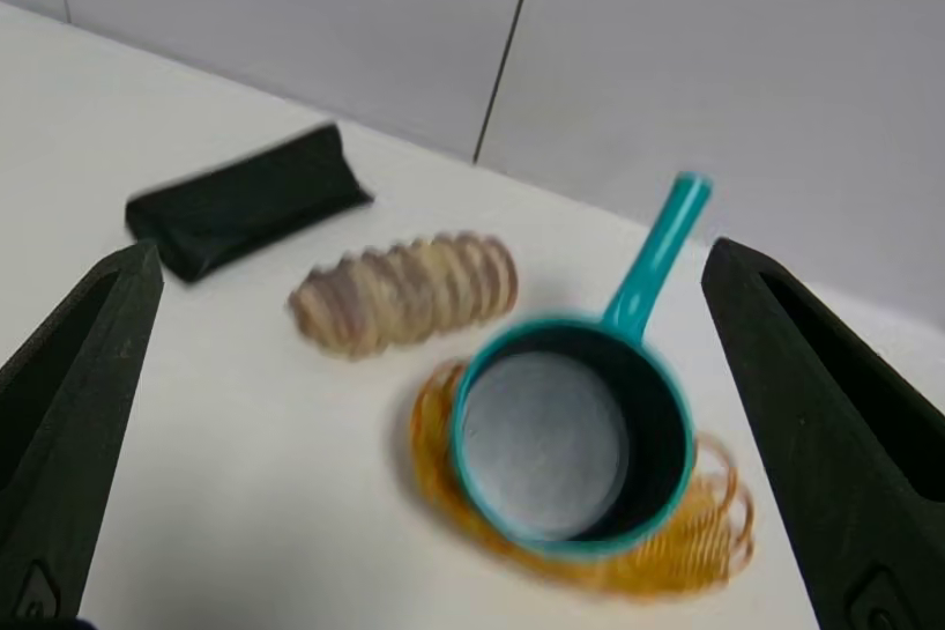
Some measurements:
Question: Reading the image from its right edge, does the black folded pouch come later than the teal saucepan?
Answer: yes

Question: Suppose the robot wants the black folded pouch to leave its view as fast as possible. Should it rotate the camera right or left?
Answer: right

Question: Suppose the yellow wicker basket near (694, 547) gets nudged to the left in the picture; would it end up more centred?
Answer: yes

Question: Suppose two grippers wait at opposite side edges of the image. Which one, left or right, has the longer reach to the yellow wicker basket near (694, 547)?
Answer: left

